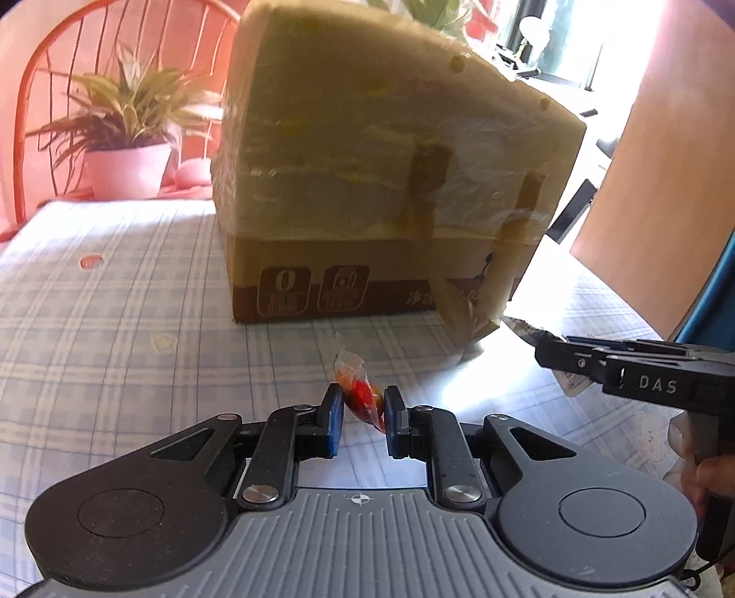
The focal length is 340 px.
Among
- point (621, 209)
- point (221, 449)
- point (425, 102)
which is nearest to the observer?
point (221, 449)

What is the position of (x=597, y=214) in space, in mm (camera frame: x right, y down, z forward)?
(501, -205, 579)

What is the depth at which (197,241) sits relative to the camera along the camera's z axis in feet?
1.064

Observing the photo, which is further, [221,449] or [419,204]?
[419,204]

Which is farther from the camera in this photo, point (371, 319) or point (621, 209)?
point (621, 209)

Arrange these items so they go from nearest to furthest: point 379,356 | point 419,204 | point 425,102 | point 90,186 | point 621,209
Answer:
1. point 425,102
2. point 419,204
3. point 379,356
4. point 90,186
5. point 621,209

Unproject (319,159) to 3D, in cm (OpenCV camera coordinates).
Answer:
(-2.4, -8.6, 18.1)

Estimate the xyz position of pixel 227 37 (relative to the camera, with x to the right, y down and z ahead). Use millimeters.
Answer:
(-196, -401, 353)

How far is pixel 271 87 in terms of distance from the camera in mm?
145

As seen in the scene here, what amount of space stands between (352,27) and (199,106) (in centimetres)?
40.1

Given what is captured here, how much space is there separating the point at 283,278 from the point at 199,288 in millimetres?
95

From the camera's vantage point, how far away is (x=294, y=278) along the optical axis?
9.19 inches

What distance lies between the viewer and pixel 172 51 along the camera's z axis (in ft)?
1.062

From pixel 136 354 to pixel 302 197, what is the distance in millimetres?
157

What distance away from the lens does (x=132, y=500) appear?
0.163 feet

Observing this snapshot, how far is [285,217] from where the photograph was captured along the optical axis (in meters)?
0.197

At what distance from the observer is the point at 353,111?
167mm

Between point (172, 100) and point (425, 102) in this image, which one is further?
point (172, 100)

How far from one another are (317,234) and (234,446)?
15.5cm

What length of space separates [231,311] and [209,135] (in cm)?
36.2

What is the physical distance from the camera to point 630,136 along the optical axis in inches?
18.34

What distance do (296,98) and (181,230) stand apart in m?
0.247

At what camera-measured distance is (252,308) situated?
237 mm
